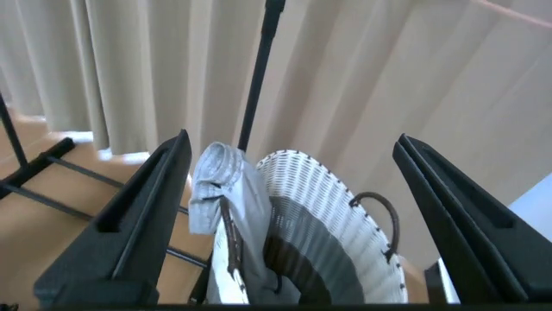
<question>The surface at [272, 191] from the surface at [313, 97], distance, in cm? Return JSON.</question>
<answer>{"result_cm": 29}</answer>
<question>What's the depth to the surface at [525, 153], in cm? Return JSON.</question>
<answer>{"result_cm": 75}</answer>
<question>Checking: how far is the surface at [143, 59] from the surface at [525, 153], in cm? Return JSON.</question>
<answer>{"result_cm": 111}</answer>
<question>Between the surface at [539, 168] and the surface at [442, 68], how far is it, in cm? Return JSON.</question>
<answer>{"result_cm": 36}</answer>
<question>Is the surface at [104, 183] in front of the surface at [442, 68], as seen from the camera? Return JSON.</question>
<answer>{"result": false}</answer>
<question>Report the depth value at the surface at [313, 97]. In cm, please. Return JSON.</question>
<answer>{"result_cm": 80}</answer>
<question>Distance of the surface at [272, 191] from the lens, in cm? Return JSON.</question>
<answer>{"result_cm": 80}</answer>
